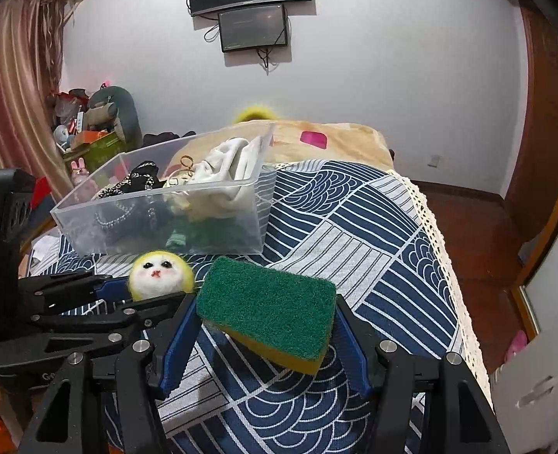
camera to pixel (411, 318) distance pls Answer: approximately 133 mm
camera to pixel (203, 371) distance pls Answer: approximately 122 mm
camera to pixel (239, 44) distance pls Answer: approximately 1105 mm
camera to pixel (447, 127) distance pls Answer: approximately 1296 mm
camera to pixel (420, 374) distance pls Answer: approximately 61 mm
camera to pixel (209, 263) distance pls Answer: approximately 198 mm
